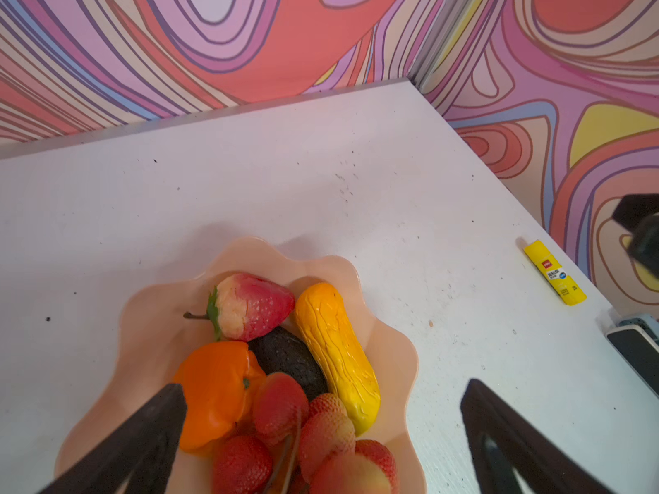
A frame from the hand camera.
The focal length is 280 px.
> How far away from the viewer does the peach fruit bowl seen at (149, 330) sit in centimetres? No need to be exact. Answer in JSON.
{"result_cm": 21}
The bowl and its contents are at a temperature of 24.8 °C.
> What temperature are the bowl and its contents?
The bowl and its contents are at 24.8 °C.
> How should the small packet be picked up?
Pinch it gently by its sides.
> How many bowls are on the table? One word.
One
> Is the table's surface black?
No, the table's surface is white.
